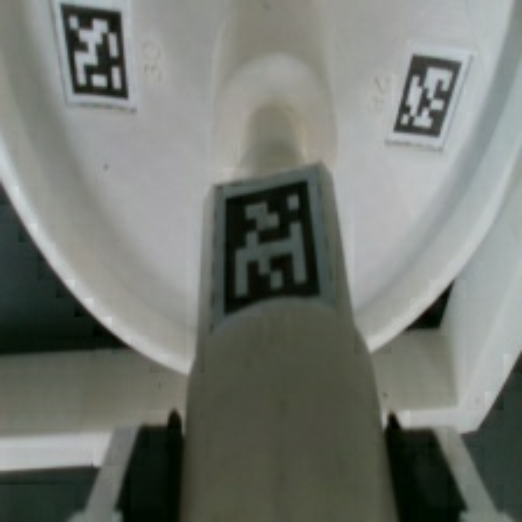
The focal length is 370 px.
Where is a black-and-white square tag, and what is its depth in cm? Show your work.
Position in the image: (94, 36)
Endpoints: (62, 57), (130, 51)
Size in the image = √((130 − 62)² + (57 − 51)²) = 68 px
True size ≈ 2.4 cm
Depth = focal length × true size ÷ size in the image = 370 × 2.4 ÷ 68 = 13.1 cm
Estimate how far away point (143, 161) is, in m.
0.15
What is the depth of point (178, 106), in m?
0.14
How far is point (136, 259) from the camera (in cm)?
17.3
